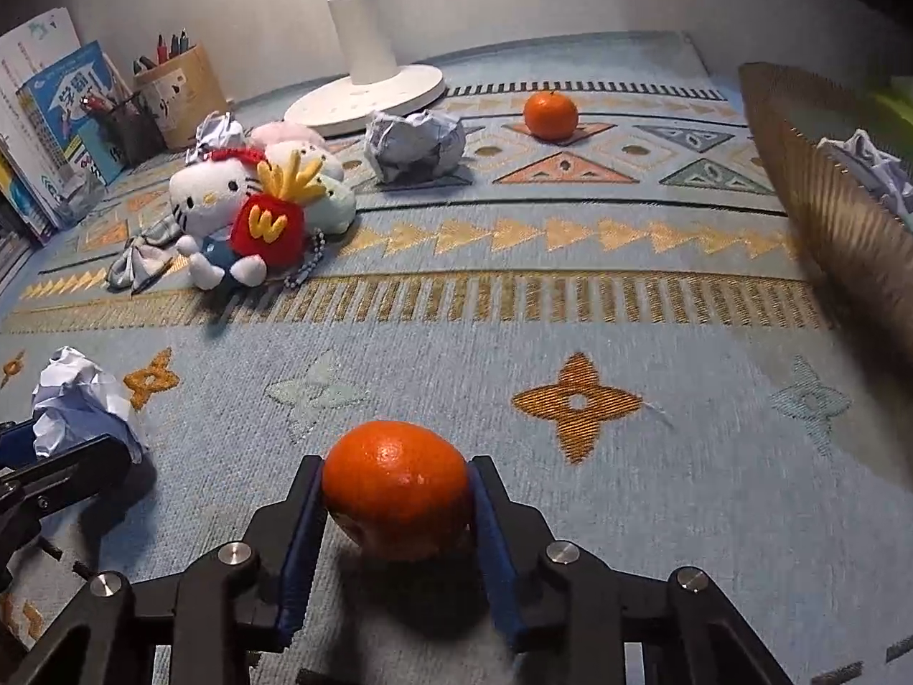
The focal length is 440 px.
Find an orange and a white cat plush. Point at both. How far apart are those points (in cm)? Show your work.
Orange: at (396, 490), depth ≈ 9.6 cm
White cat plush: at (209, 191), depth ≈ 21.0 cm
Difference in the image plane ≈ 15.3 cm
Depth difference = 21.0 − 9.6 = 11.4 cm
Straight-line distance = √(difference in the image plane² + depth difference²) = √(15.3² + 11.4²) = 19.1 cm
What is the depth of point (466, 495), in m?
0.104
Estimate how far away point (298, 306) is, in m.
0.213
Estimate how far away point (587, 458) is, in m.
0.130
